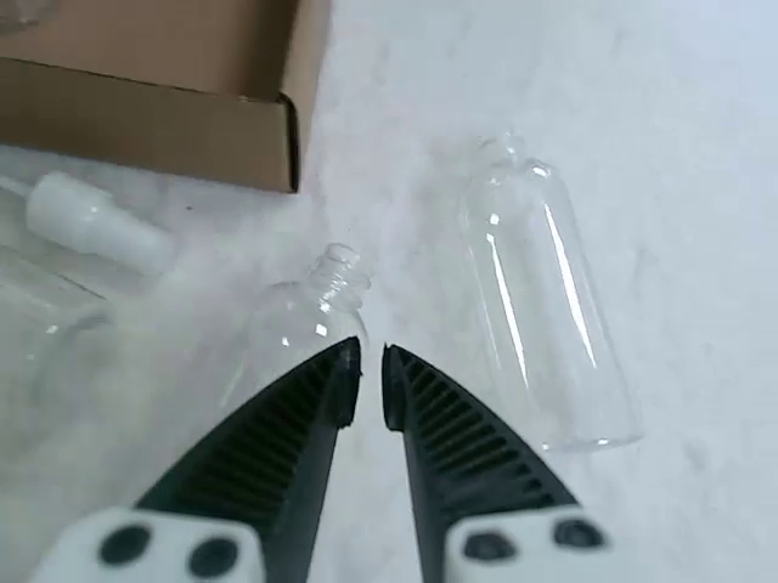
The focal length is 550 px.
**Question:** The bottle located at <554, 363> sits toward which compass direction, west or east, if this photo was taken with the camera level and looking south?
**Answer:** West.

**Question:** Would a gripper entering from the left border of the photo reach the bottle located at <554, 363> sooner than one entering from the right border?
**Answer:** No.

